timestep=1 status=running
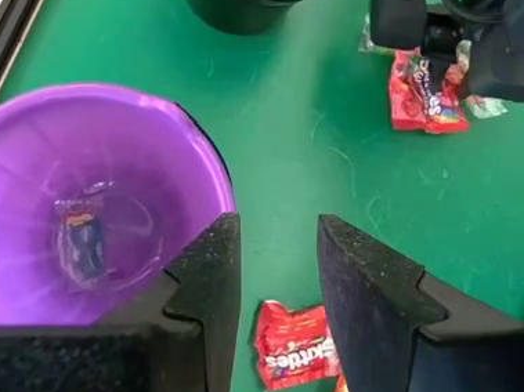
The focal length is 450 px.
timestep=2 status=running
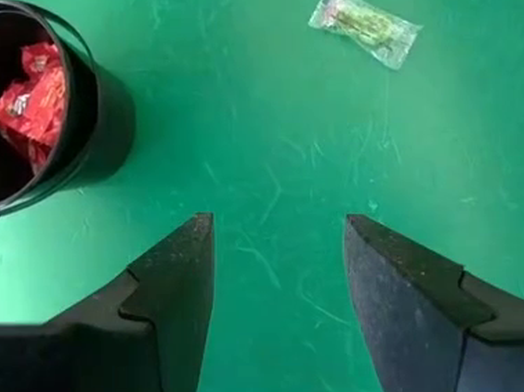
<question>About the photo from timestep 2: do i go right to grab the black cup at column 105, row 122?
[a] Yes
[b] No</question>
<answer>[b]</answer>
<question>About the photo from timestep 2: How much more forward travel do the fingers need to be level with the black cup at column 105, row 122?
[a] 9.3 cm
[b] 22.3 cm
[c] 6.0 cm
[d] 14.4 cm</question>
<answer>[b]</answer>
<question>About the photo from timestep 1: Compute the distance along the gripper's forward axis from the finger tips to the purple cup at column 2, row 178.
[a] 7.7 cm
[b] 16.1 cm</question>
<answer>[b]</answer>
